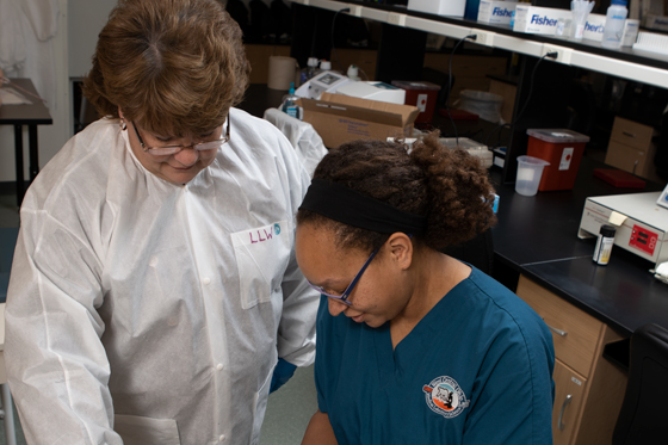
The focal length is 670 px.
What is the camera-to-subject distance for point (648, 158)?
5240mm

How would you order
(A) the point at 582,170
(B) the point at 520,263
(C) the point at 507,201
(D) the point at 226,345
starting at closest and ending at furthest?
(D) the point at 226,345
(B) the point at 520,263
(C) the point at 507,201
(A) the point at 582,170

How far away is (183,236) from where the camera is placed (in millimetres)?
1200

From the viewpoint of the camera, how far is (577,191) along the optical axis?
288 centimetres

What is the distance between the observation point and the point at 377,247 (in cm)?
97

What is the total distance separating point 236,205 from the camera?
1281mm

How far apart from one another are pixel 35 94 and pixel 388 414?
356 cm

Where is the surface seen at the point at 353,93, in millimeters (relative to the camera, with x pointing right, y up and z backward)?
(95, 607, -3202)

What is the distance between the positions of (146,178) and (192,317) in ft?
0.85

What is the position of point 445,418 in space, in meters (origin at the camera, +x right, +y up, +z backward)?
(0.17, -0.30, -1.02)

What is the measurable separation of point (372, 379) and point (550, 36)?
5.85ft

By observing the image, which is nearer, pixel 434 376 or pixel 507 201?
pixel 434 376

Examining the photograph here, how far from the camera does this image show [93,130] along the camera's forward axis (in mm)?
1165

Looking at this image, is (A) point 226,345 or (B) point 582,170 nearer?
(A) point 226,345

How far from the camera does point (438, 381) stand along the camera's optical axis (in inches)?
40.1

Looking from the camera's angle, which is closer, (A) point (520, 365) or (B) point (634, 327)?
(A) point (520, 365)

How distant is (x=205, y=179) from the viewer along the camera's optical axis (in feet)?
4.08

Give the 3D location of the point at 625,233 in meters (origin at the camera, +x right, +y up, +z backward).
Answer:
(0.94, -0.04, -2.13)

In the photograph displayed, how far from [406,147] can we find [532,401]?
0.43 m

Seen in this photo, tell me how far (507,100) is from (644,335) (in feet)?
15.2

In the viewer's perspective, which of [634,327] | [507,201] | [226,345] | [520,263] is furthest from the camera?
[507,201]

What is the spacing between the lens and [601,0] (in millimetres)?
5587

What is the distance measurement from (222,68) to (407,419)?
61 cm
